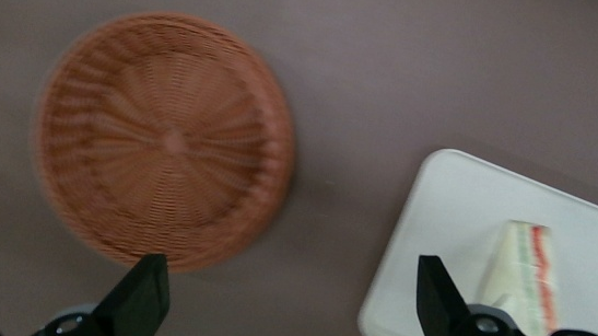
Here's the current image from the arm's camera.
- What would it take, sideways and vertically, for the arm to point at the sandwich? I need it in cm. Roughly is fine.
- 24 cm right and 18 cm down to line up with the sandwich.
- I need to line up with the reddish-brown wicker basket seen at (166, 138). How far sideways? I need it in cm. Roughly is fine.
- I'd say 18 cm left.
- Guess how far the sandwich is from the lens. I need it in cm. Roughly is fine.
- About 48 cm.
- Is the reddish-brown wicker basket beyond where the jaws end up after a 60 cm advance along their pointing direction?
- No
